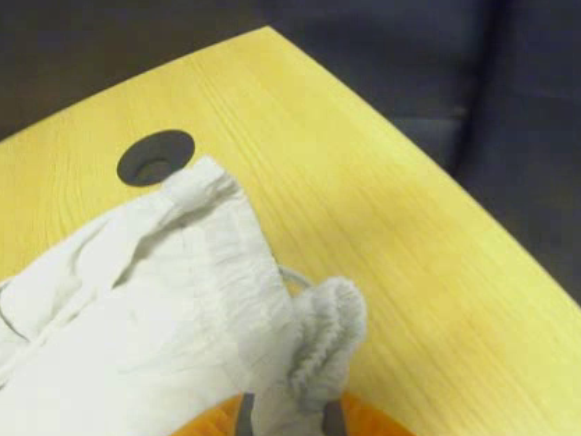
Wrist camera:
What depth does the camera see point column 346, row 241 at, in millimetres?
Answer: 198 millimetres.
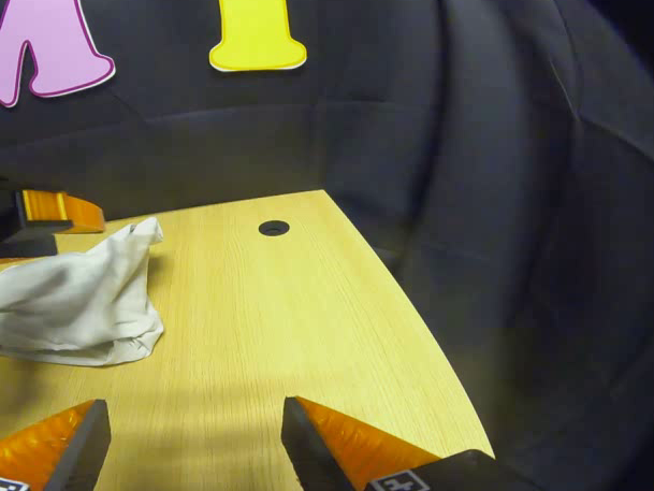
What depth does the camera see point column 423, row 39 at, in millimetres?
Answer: 547 millimetres.
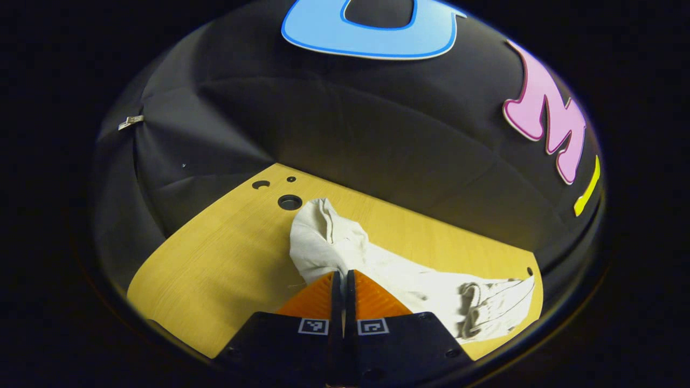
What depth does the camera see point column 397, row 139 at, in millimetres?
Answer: 277 millimetres.
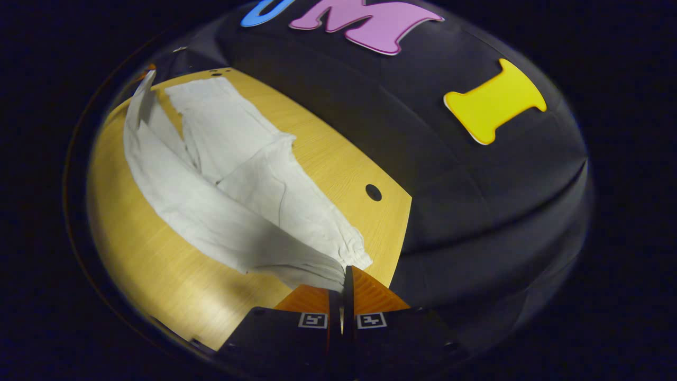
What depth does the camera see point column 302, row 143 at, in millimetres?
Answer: 412 millimetres.
